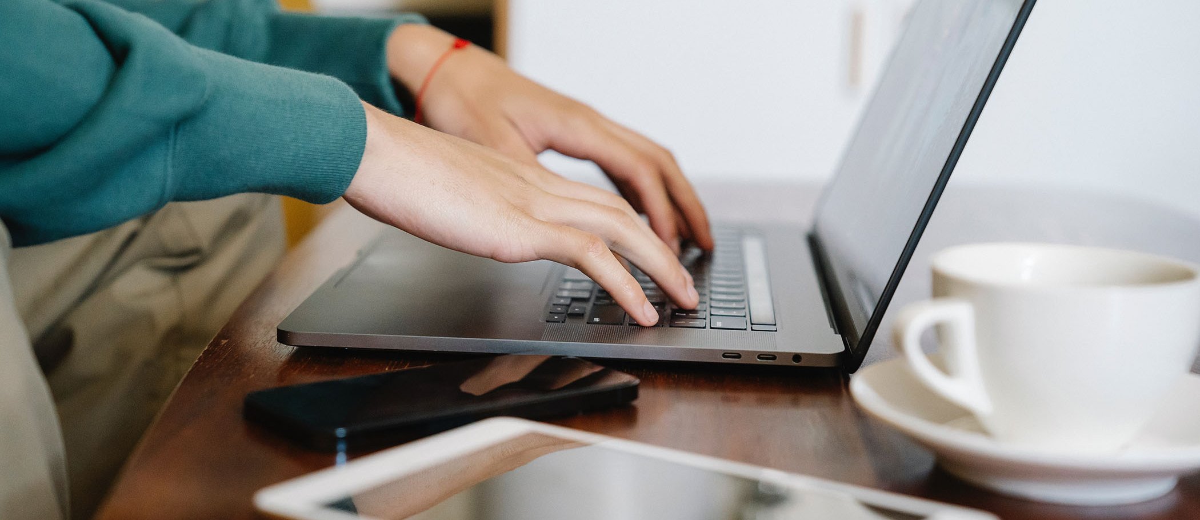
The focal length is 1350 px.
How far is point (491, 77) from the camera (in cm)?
77.8
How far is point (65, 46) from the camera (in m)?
0.467
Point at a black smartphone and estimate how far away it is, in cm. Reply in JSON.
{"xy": [437, 398], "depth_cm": 43.2}
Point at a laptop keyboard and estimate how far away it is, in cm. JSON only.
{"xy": [714, 286], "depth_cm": 60.5}
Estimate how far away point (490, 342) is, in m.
0.499
